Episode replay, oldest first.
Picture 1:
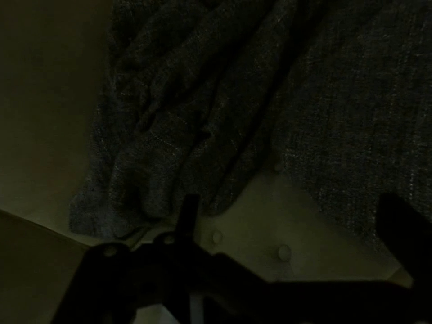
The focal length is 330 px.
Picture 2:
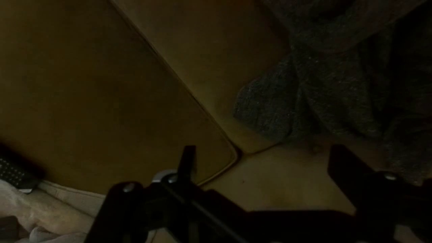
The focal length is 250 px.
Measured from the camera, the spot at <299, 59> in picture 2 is 32.4 cm away.
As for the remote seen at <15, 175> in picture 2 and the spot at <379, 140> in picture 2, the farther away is the remote seen at <15, 175> in picture 2.
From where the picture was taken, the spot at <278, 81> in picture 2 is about 39.3 cm away.
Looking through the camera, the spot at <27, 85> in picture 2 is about 44.7 cm away.
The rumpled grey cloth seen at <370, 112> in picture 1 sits 36.3 cm from the camera.
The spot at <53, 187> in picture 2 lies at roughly 51.7 cm from the camera.
